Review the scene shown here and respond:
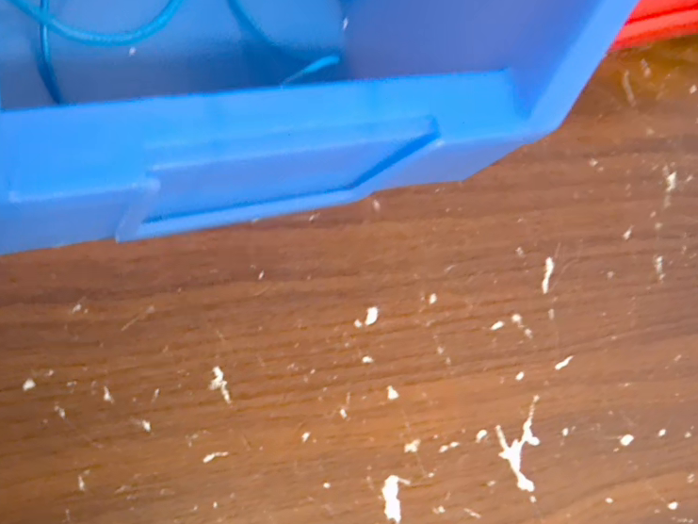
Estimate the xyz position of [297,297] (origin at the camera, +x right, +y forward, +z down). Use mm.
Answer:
(-17, 201, 11)

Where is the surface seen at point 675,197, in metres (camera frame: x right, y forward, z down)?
(0.135, 0.328, -0.020)

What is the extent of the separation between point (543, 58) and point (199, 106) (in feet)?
0.285

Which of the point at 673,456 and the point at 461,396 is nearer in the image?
the point at 461,396

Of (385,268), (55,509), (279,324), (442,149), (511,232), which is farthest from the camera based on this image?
(511,232)

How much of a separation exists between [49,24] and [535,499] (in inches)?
8.44

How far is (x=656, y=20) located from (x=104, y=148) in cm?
22.2

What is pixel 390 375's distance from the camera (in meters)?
0.216

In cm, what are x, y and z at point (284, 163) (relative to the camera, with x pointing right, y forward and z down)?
(-1.5, 14.9, -1.9)

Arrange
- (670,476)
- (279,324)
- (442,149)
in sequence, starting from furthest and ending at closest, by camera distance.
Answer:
(670,476), (279,324), (442,149)

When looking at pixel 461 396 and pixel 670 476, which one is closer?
pixel 461 396

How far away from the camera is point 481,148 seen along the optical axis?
186 millimetres

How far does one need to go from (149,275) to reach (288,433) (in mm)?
61

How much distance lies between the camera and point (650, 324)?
0.984 feet

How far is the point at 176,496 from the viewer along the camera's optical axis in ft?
0.533

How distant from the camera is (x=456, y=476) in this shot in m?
0.222

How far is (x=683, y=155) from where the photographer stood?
33.6 cm

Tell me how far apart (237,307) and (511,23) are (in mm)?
93

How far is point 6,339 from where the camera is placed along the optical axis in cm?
14.7

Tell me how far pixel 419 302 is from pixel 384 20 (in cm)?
8.1

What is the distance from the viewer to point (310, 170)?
0.523ft

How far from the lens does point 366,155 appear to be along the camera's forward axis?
0.166 m

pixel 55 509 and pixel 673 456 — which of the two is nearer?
pixel 55 509
